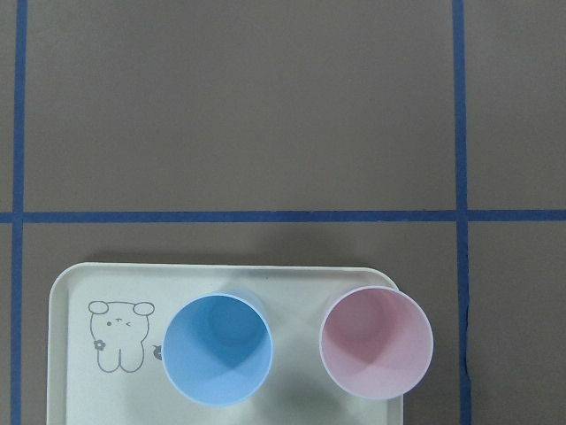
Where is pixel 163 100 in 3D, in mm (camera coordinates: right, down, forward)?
(-109, -104, 374)

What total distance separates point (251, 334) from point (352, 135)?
0.643ft

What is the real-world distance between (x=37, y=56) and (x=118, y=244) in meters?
0.19

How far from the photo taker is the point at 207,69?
37.3 centimetres

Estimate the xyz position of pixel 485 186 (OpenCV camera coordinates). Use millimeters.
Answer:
(178, -25, 361)

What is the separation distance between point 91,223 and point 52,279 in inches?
2.44

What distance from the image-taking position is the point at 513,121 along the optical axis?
0.36 m

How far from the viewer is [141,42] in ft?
1.24

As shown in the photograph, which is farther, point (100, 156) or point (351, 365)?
point (100, 156)

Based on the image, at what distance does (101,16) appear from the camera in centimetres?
37.8

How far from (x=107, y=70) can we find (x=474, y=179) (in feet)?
1.13

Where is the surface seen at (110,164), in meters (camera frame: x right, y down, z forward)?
(-0.158, -0.046, 0.374)

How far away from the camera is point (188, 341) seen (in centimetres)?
31.9

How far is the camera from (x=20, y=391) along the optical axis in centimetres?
37.1

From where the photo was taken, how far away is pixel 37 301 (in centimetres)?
37.3

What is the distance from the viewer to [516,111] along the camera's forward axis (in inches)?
14.25

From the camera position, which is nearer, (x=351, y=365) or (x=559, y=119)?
(x=351, y=365)

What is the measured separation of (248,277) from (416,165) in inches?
7.06

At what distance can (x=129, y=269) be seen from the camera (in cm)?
36.7

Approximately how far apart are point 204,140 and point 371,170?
0.15m

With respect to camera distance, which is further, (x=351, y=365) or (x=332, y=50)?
(x=332, y=50)
